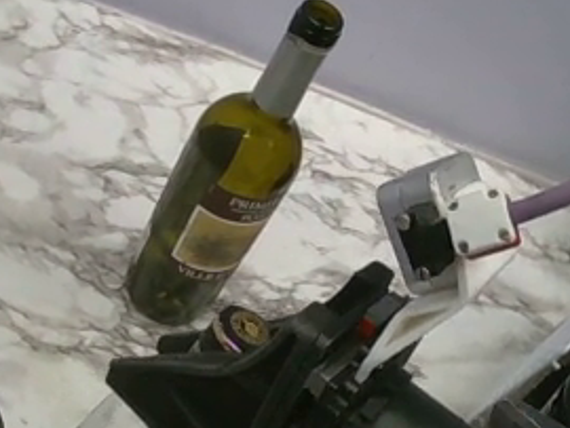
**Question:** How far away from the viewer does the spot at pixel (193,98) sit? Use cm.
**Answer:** The spot at pixel (193,98) sits about 83.9 cm away.

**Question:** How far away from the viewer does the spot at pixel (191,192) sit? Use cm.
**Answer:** The spot at pixel (191,192) sits about 55.5 cm away.

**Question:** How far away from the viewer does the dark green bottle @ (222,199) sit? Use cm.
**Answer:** The dark green bottle @ (222,199) sits about 54.5 cm away.

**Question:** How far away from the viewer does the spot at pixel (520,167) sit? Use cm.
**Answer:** The spot at pixel (520,167) sits about 101.3 cm away.

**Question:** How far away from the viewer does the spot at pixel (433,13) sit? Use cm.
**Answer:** The spot at pixel (433,13) sits about 87.7 cm away.

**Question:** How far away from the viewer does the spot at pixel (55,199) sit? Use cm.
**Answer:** The spot at pixel (55,199) sits about 69.1 cm away.

